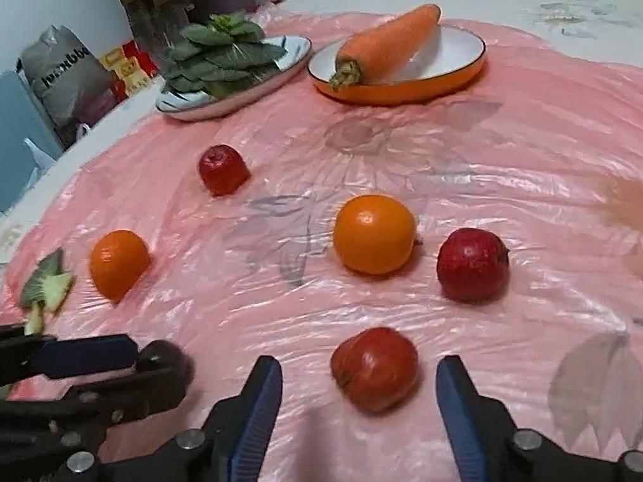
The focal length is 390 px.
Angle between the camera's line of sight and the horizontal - 45°
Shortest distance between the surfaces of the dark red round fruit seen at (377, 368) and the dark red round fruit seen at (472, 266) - 3.4 centimetres
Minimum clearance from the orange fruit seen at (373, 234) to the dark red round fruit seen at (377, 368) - 4.3 centimetres
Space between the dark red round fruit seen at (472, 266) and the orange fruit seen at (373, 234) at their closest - 1.7 centimetres
